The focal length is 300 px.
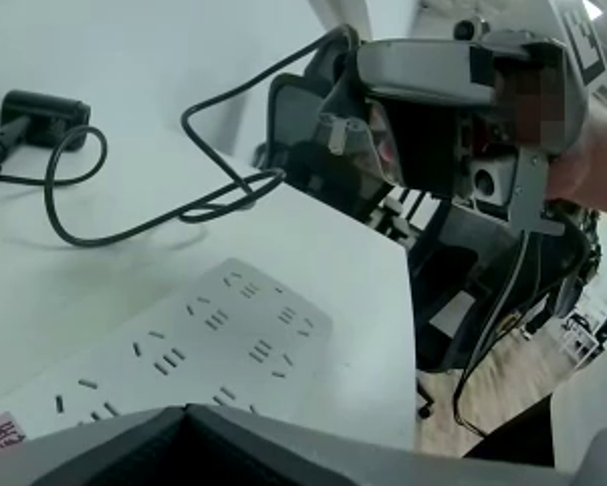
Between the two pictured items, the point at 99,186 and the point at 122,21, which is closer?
the point at 99,186

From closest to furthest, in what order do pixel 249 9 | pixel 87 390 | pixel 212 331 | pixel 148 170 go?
pixel 87 390 → pixel 212 331 → pixel 148 170 → pixel 249 9

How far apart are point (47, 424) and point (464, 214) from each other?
1142 mm

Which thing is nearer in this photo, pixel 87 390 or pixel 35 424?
pixel 35 424

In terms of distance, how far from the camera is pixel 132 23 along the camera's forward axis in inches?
17.39

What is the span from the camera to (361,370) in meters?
0.239

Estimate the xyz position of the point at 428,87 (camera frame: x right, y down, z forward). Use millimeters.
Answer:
(66, -75, 150)

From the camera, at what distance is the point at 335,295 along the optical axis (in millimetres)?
323

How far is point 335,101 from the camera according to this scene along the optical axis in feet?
0.524

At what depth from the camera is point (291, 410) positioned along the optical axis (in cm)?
13.8

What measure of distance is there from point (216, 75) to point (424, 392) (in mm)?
1590

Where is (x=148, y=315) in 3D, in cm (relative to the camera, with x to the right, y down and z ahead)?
(-7.7, 3.8, 13.9)

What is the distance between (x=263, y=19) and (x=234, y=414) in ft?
3.658

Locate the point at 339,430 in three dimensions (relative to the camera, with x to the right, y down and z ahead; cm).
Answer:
(2.8, 11.2, 17.6)

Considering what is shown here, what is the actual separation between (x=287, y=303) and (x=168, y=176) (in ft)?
0.995

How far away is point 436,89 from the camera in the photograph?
0.151 m

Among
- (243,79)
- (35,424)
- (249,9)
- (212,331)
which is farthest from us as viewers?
(243,79)

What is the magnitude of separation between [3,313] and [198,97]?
80.3 cm

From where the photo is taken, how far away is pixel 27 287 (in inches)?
5.31

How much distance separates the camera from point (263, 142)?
133.3cm

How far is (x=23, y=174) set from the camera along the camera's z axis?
229 millimetres

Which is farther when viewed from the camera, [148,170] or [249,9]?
[249,9]

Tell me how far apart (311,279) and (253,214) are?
135 mm
